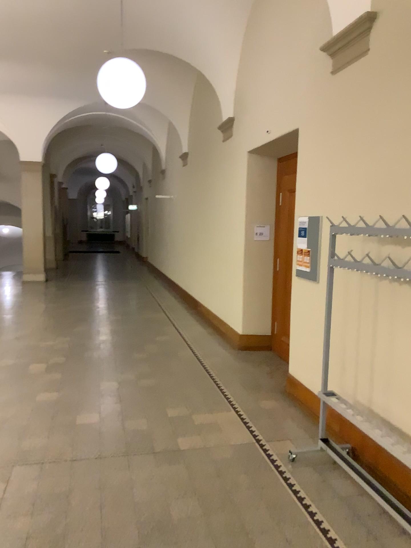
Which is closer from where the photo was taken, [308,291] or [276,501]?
[276,501]

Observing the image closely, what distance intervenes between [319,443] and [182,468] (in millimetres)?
1145

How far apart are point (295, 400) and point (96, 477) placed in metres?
2.10

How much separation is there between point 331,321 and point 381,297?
28.9 inches

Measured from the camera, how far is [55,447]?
346 cm

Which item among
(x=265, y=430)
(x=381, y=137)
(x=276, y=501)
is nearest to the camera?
(x=276, y=501)

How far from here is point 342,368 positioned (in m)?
3.73

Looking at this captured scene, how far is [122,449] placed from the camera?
3453 millimetres

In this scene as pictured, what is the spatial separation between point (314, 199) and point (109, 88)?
2.39 m

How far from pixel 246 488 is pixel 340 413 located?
31.6 inches

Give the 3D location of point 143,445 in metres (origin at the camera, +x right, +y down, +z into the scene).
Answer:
(-0.48, 1.38, 3.53)

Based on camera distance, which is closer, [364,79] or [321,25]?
[364,79]

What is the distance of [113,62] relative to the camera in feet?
15.3

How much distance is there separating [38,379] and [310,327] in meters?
2.86

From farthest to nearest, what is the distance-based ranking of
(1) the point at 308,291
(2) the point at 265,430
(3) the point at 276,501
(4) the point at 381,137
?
(1) the point at 308,291, (2) the point at 265,430, (4) the point at 381,137, (3) the point at 276,501

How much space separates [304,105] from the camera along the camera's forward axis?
4.34 meters

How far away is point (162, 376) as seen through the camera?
4969 millimetres

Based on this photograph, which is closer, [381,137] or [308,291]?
[381,137]

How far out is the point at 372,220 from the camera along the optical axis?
129 inches

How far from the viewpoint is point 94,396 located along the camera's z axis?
14.5 ft

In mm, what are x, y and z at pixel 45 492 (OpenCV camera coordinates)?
(-1013, 1423, 2879)

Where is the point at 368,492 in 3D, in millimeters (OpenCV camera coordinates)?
(1068, 1465, 2963)

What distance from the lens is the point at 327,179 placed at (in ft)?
12.8
